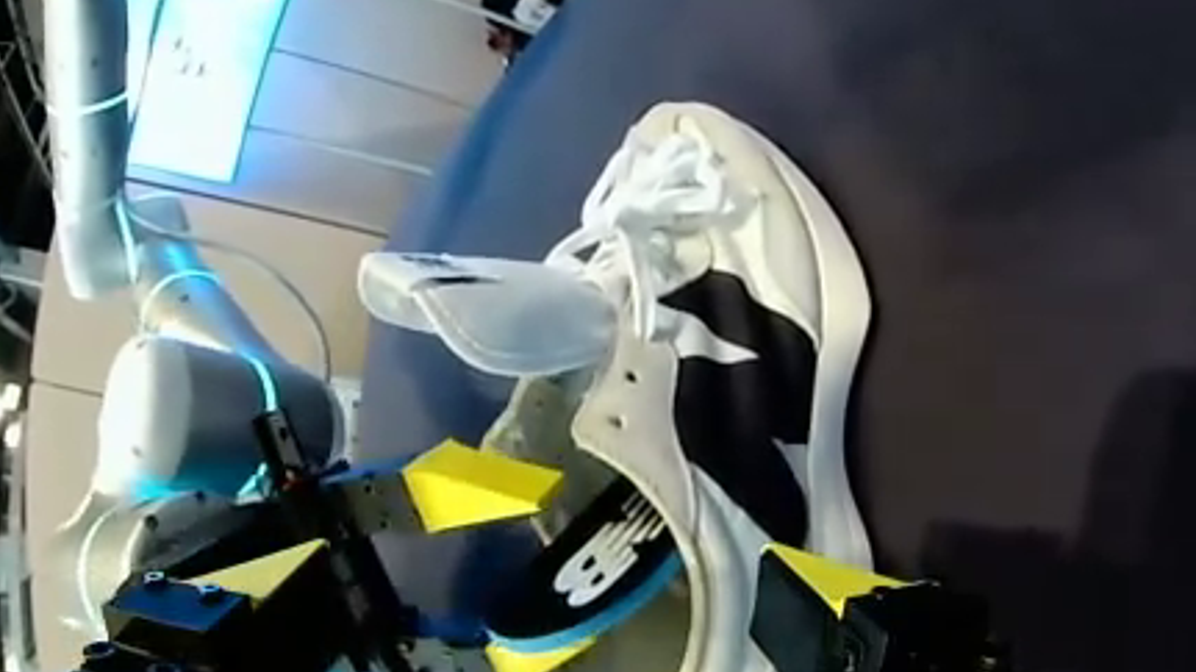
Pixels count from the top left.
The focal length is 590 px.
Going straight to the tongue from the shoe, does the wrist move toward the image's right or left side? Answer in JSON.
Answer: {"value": "left"}
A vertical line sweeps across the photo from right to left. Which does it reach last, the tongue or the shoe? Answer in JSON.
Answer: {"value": "the tongue"}
